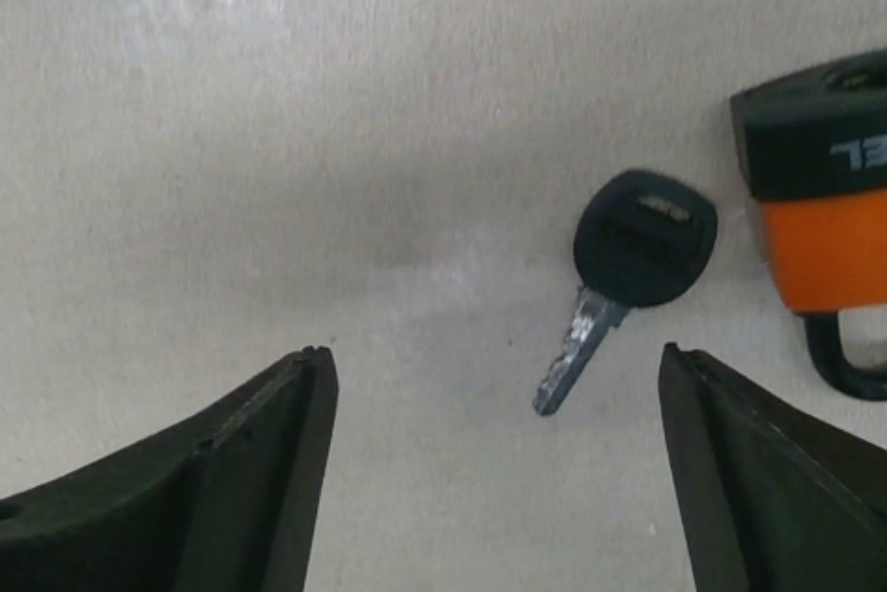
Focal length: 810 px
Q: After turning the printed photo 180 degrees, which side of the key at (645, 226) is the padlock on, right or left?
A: left
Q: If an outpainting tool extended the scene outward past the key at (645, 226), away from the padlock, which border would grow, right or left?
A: left
